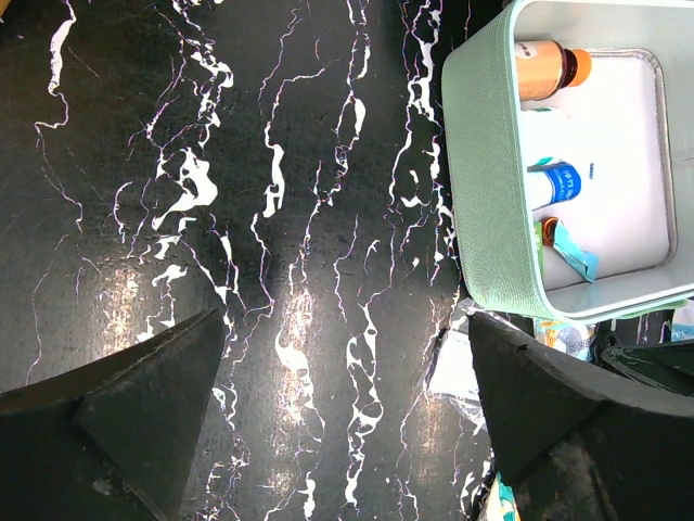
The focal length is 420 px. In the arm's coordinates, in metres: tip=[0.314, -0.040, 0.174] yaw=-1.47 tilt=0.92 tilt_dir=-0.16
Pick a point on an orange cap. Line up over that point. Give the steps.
Orange cap: pixel (583, 64)
Spot straight below the gripper: (272, 292)
Gap right in the image ~ 0.238 m
Gap up in the image ~ 0.184 m
Image right, in the arm's axes = (cos(yaw), sin(yaw)) = (cos(-1.47), sin(-1.47)) = (0.101, -0.995)
Image up, in the arm's axes = (-sin(yaw), cos(yaw)) = (0.995, 0.101)
Move = gap right * image right + gap up * image up = 0.238 * (0.101, -0.995) + 0.184 * (0.995, 0.101) = (0.207, -0.218) m
New position = tip + move = (0.314, -0.040) + (0.207, -0.218) = (0.521, -0.258) m
Length of the move = sqrt(0.207**2 + (-0.218)**2) = 0.301 m
Lined up before the move (within 0.02 m)? 0.301 >= 0.02, so no
